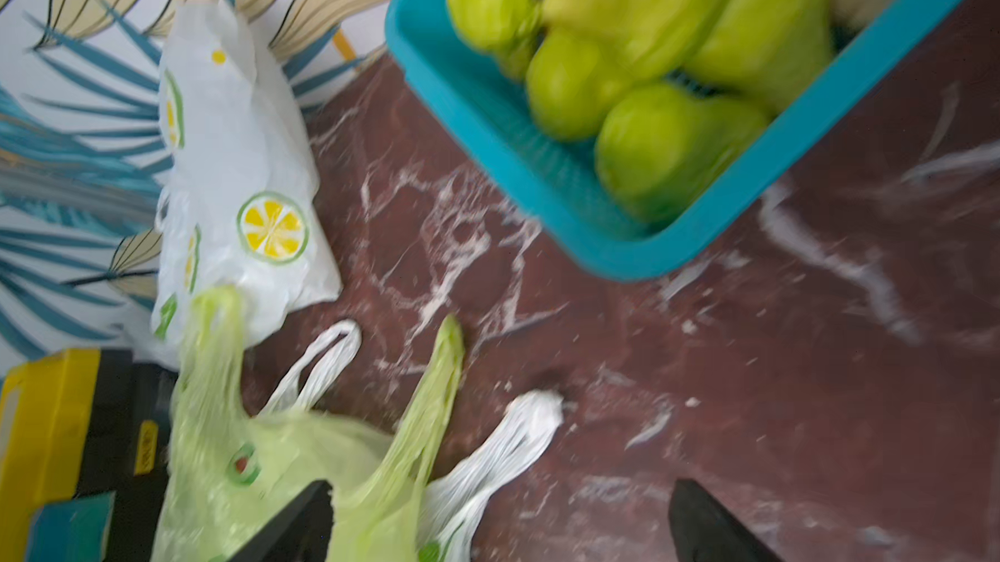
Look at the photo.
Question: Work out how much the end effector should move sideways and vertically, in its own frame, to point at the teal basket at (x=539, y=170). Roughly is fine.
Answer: Right by 2cm / up by 5cm.

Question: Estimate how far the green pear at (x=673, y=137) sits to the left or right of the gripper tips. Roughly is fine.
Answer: Right by 8cm.

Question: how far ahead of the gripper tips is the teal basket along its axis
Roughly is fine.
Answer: Roughly 13cm.

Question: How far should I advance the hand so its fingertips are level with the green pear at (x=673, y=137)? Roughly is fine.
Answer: Roughly 13cm.

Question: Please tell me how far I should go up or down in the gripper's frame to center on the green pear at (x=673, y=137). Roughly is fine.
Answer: Up by 7cm.

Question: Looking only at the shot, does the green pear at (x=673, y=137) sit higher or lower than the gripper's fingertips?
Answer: Higher.

